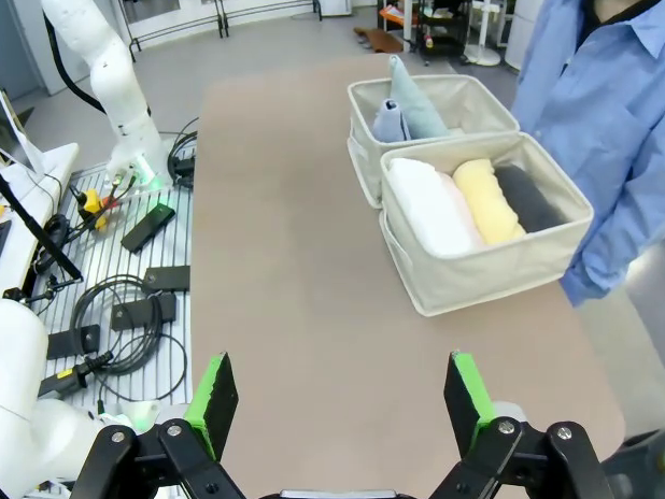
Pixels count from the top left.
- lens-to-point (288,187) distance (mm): 745
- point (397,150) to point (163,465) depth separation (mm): 498
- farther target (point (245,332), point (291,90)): point (291,90)
